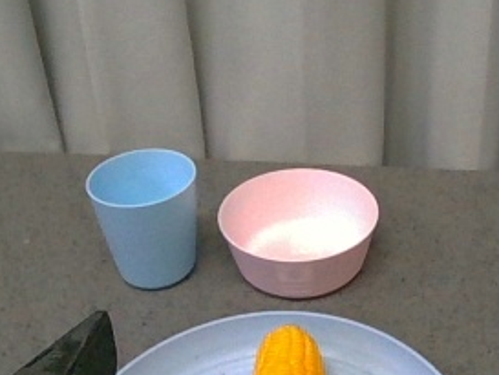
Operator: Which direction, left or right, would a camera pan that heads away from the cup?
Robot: right
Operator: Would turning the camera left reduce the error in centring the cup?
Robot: yes
